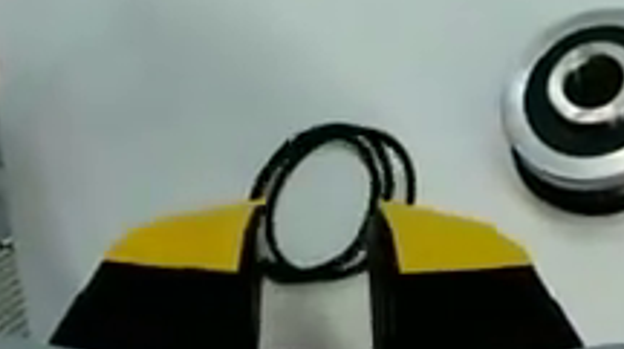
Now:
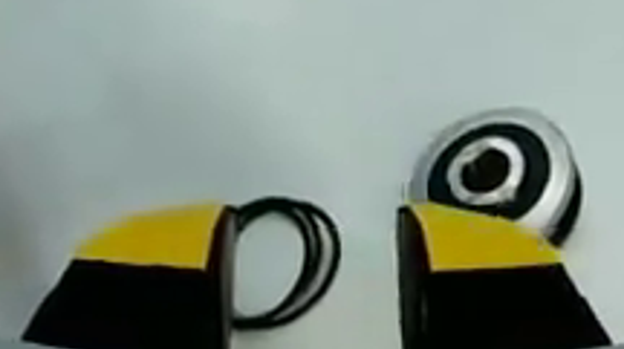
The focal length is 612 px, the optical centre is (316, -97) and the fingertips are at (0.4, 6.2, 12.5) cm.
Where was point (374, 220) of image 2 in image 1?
[459, 143]
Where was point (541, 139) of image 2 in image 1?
out of view
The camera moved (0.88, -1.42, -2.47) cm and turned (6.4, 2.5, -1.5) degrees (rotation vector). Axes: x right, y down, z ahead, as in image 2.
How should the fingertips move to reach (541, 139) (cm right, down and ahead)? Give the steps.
Same point in image 1: out of view, so can't triangulate
Estimated depth ≈ 13.4 cm
Right of the camera ≈ 5.5 cm
Down from the camera ≈ 5.8 cm
Offset = (right, down, depth) - fingertips = (5.5, 5.8, 13.4) - (0.4, 6.2, 12.5) = (5.1, -0.4, 0.9) cm
If I closed now, would that point be between the fingertips? no
